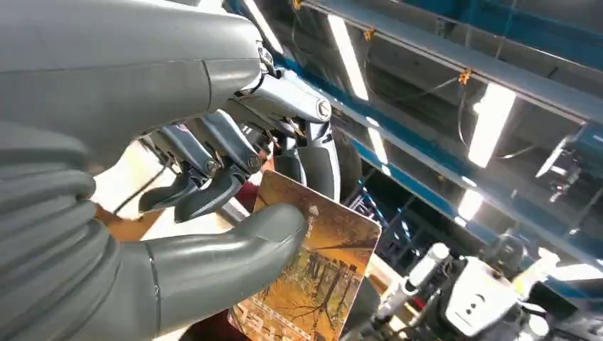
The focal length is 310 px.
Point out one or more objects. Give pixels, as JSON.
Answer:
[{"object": "card", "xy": [316, 273]}]

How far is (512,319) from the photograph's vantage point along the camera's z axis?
1530mm

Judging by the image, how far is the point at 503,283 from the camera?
1.55m

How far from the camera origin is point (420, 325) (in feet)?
5.67

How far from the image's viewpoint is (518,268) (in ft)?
5.20
